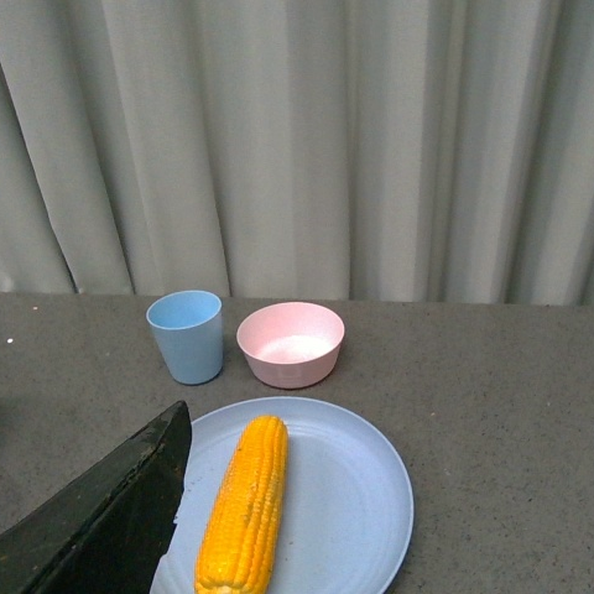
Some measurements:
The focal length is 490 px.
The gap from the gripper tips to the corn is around 10.7 inches.
